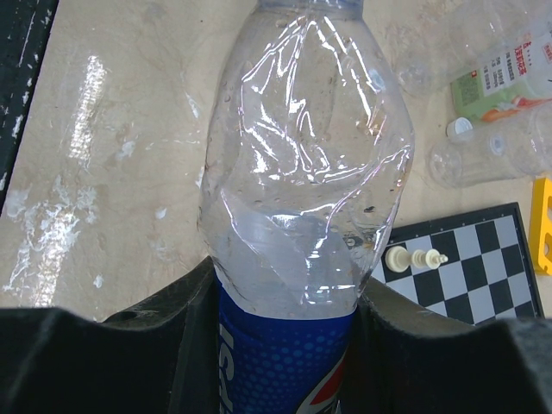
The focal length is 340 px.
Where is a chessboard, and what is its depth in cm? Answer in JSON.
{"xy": [486, 284], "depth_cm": 38.8}
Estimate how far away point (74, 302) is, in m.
0.25
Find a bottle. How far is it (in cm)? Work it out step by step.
Location: (509, 148)
Opposite edges: (486, 125), (505, 178)
Size in pixels = sqrt((505 - 486)^2 + (178 - 125)^2) = 56 px
Physical size ≈ 5.7 cm
Distance = focal length * physical size / size in pixels = 340 * 5.7 / 56 = 34.6 cm
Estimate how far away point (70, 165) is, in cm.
26.2
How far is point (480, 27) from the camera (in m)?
0.31
